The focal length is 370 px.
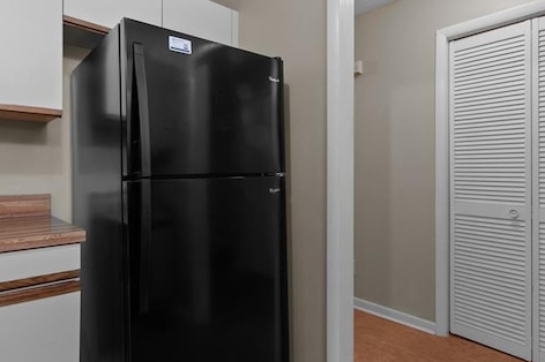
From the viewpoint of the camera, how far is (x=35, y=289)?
1.20 meters

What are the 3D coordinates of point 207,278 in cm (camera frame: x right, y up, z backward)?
(-26, -39, -145)

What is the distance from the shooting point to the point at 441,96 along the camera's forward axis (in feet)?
8.43

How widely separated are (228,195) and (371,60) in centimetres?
204

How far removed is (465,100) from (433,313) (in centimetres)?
148

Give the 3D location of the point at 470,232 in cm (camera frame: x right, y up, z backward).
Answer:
(132, -34, -249)

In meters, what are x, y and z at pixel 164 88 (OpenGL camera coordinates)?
(-0.39, 0.34, -1.33)

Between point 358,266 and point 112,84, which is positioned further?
point 358,266

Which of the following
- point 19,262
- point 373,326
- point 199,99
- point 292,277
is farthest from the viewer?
point 373,326

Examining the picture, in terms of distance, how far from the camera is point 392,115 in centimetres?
287

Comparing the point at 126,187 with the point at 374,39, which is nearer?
the point at 126,187

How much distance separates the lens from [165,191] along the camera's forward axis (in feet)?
4.36

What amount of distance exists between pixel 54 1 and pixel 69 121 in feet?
1.91

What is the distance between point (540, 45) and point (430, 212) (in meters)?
1.20

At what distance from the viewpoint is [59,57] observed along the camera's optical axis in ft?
5.00

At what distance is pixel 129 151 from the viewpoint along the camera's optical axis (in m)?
1.27

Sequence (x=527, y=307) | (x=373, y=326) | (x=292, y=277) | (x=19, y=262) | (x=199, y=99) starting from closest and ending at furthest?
1. (x=19, y=262)
2. (x=199, y=99)
3. (x=292, y=277)
4. (x=527, y=307)
5. (x=373, y=326)

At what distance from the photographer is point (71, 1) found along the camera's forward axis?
1594 millimetres

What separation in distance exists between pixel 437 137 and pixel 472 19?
78 cm

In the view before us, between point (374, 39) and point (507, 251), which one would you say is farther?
point (374, 39)

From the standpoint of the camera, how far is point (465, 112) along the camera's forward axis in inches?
98.6

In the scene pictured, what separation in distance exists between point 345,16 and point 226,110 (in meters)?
0.72

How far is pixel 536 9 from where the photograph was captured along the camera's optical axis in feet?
7.04
